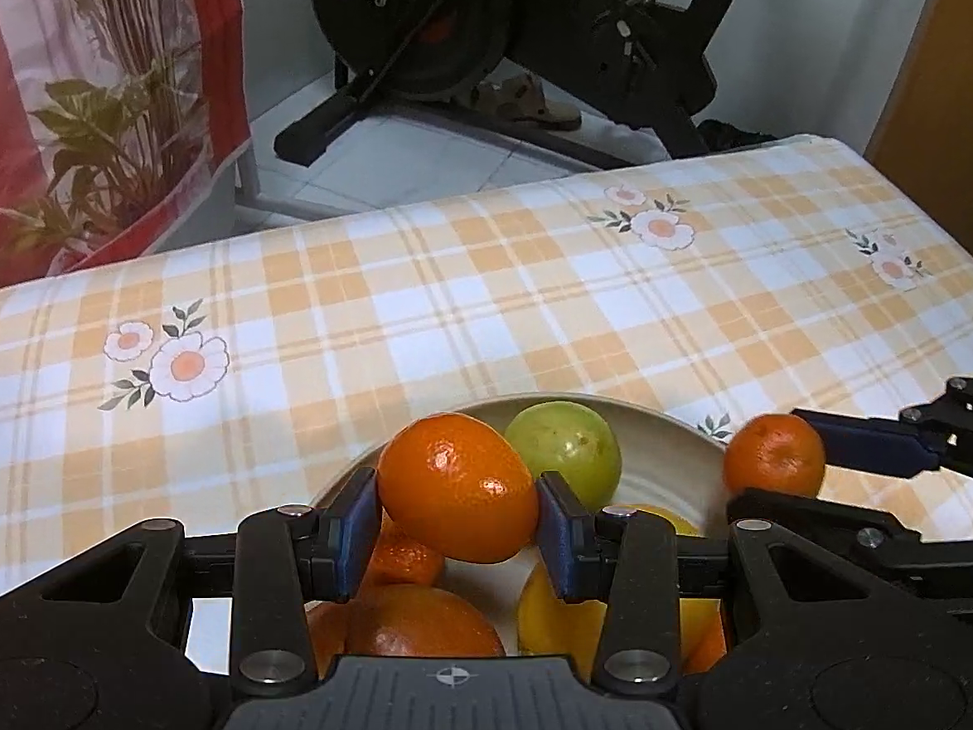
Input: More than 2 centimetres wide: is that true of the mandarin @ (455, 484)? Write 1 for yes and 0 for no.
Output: 1
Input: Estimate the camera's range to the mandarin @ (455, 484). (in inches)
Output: 5.4 inches.
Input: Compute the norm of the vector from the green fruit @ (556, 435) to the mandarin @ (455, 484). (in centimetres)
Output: 6.3 centimetres.
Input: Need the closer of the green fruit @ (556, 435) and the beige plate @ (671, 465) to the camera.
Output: The green fruit.
